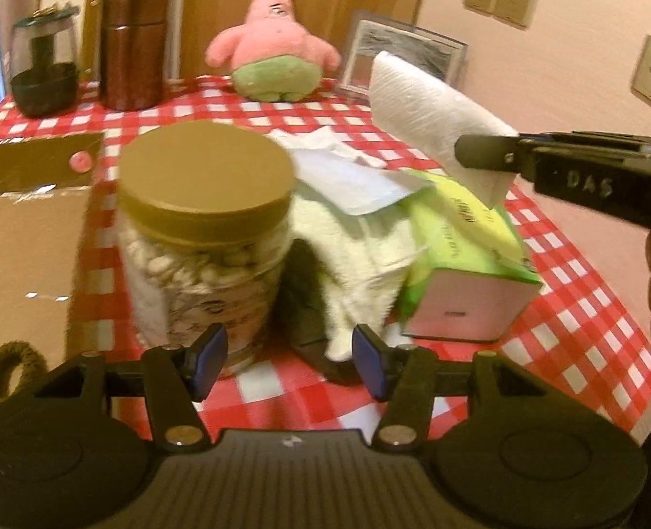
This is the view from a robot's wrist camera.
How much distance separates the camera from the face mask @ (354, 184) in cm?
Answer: Roughly 24.5 cm.
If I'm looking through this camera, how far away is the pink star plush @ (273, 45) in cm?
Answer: Its depth is about 47.3 cm.
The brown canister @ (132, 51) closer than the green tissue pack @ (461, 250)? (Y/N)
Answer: N
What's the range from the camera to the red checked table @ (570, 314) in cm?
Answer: That's 33.2 cm.
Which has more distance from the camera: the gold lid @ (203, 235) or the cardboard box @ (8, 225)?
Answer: I'd go with the cardboard box.
